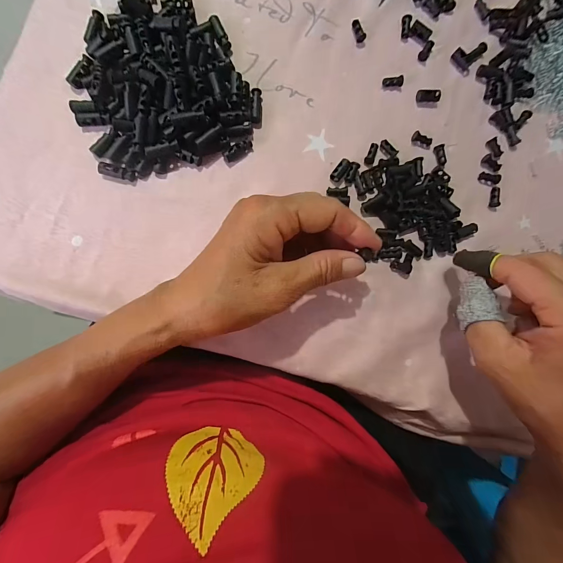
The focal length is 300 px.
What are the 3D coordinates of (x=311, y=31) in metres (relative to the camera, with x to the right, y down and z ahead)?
(0.025, -0.209, 0.252)

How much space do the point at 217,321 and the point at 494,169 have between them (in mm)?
269

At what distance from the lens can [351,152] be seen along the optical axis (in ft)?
0.82

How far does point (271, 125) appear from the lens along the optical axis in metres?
0.25

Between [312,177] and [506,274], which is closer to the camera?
[506,274]

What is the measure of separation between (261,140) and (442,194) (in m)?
0.16

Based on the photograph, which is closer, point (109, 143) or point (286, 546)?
point (286, 546)

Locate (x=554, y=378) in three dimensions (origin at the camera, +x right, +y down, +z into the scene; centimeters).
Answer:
(15.7, 5.6, 17.4)

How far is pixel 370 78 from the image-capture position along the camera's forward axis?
0.842 feet

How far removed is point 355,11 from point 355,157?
5.00 inches

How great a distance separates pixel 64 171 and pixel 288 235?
183 millimetres

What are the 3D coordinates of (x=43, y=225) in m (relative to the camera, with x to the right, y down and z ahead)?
(-0.176, -0.041, 0.223)

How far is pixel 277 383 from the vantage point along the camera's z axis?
0.831ft

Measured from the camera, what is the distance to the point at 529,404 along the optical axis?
183 millimetres

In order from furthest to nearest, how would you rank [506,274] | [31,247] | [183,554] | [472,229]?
[472,229], [31,247], [506,274], [183,554]

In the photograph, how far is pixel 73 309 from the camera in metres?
0.23

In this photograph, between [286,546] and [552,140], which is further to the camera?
[552,140]

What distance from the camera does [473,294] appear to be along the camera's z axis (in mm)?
213

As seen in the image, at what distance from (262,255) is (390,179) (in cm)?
14.5

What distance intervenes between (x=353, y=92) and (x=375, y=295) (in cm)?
17.2

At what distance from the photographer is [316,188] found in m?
0.24

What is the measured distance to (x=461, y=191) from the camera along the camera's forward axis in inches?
10.15

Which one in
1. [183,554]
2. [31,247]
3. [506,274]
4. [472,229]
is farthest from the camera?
[472,229]
